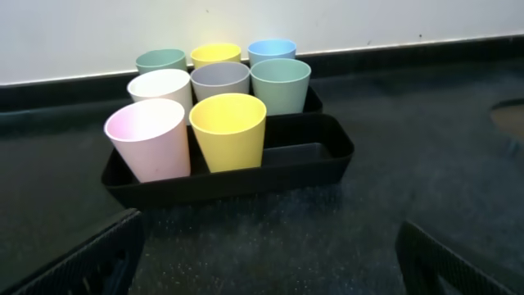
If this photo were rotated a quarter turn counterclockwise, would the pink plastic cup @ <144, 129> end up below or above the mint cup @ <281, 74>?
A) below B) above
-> A)
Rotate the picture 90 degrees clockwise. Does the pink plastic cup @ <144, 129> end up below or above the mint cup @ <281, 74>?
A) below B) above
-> B)
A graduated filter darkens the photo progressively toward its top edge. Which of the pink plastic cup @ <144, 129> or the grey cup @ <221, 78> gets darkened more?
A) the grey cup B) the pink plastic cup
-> A)
